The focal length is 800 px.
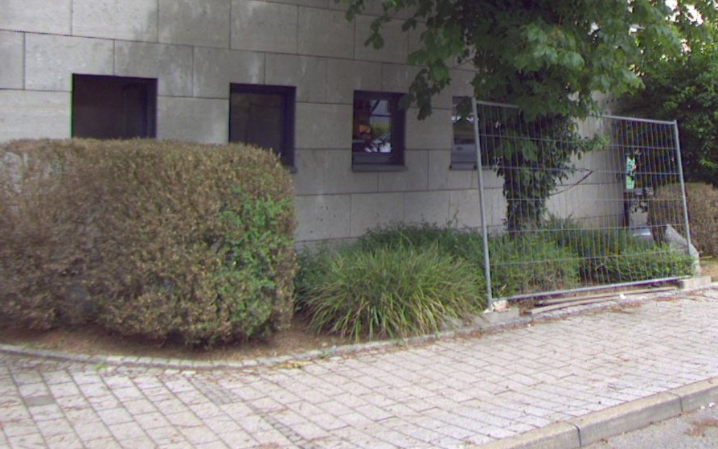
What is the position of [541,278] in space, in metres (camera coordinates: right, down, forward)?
(1.80, 0.52, 7.82)

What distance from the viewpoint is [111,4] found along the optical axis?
24.9 feet

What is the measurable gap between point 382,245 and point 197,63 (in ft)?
8.46

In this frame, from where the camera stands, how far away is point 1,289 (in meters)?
5.77

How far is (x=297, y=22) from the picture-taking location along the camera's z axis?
8.64m

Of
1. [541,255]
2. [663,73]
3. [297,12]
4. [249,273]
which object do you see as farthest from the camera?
[663,73]

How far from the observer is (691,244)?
1030 centimetres

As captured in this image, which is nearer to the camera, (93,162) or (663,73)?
(93,162)

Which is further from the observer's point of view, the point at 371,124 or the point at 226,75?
the point at 371,124

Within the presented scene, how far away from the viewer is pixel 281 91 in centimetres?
880

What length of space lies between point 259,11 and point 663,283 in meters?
5.43

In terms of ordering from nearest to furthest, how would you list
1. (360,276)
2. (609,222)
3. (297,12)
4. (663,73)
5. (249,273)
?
(249,273) → (360,276) → (297,12) → (663,73) → (609,222)

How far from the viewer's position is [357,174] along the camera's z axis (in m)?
9.34

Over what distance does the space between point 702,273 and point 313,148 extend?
15.7ft

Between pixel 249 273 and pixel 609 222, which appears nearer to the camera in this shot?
pixel 249 273

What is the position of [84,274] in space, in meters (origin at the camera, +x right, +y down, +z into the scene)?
(-1.97, 0.34, 5.96)

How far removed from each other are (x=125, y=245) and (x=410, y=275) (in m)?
2.30

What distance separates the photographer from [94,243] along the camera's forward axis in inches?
230

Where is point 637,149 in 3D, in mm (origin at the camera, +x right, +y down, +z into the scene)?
(4594, -1189, 12856)

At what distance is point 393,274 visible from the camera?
690 cm

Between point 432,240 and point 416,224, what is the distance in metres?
0.84

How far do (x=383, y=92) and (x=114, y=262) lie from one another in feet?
15.5

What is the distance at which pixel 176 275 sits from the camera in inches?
224
